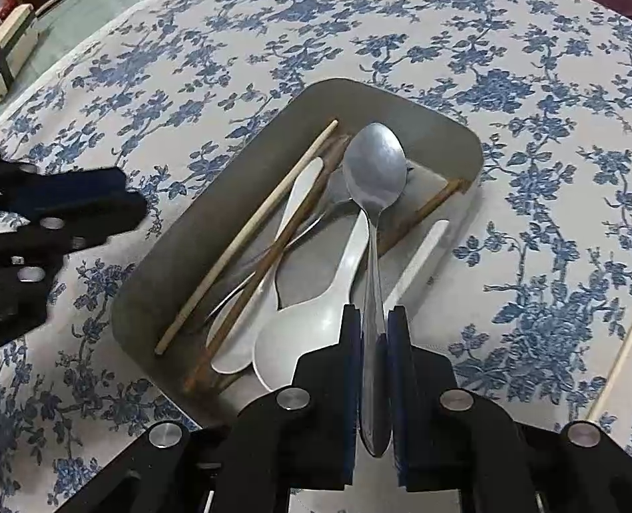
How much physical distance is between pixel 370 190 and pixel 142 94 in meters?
0.299

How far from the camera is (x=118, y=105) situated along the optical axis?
355mm

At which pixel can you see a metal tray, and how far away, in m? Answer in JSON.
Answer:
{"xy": [190, 229], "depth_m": 0.223}

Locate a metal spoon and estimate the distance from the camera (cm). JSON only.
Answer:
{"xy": [374, 176], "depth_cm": 16.8}

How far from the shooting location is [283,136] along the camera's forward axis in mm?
254

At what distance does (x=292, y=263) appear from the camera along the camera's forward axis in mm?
250

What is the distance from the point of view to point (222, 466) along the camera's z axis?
0.216 ft

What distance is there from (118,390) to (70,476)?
0.074 m

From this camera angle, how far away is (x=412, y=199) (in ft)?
0.848

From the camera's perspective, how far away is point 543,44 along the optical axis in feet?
1.060

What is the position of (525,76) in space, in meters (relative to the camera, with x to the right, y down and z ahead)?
(0.183, -0.159, 0.304)

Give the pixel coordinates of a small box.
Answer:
(3, 56)

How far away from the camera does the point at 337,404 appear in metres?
0.084

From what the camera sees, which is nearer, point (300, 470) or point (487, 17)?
point (300, 470)

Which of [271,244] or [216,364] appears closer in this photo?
[216,364]

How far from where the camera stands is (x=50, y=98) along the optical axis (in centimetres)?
38.5

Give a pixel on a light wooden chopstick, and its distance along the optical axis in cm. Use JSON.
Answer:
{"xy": [244, 230], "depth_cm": 25.2}

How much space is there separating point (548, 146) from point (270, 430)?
29.1cm

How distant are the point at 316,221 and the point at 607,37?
39.6cm

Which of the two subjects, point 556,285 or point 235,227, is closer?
point 556,285

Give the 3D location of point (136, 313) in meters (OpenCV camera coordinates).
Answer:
(-0.099, 0.032, 0.210)
